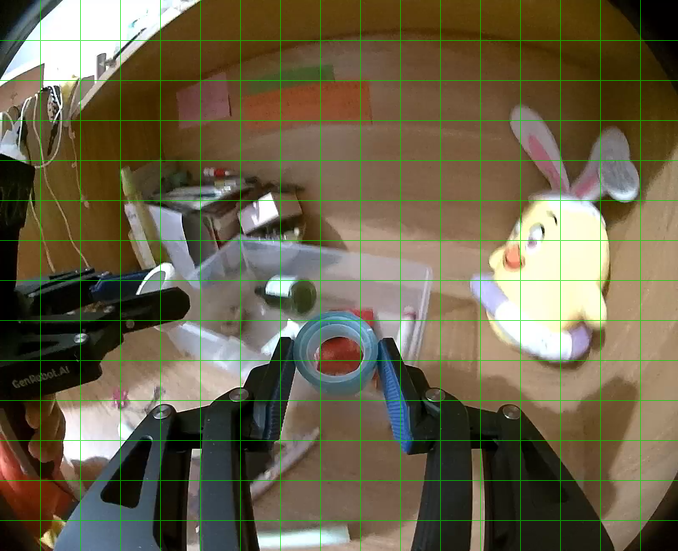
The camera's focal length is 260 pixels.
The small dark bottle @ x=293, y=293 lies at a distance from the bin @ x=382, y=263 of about one hundred three millimetres.
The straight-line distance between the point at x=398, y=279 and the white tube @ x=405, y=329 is fifty-five millimetres.
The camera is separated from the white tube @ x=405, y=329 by two hundred seventy-eight millimetres.
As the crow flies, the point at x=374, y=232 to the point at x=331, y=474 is three hundred twenty-five millimetres.
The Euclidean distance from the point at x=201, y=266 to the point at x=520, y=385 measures three hundred ninety millimetres.
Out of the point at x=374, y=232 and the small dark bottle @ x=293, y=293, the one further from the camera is the point at x=374, y=232.
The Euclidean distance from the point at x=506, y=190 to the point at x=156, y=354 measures five hundred nine millimetres.
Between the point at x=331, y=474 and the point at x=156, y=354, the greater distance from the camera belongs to the point at x=156, y=354.
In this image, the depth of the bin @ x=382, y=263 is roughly two hundred eighty-three millimetres.
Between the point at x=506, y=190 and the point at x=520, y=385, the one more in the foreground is the point at x=520, y=385.
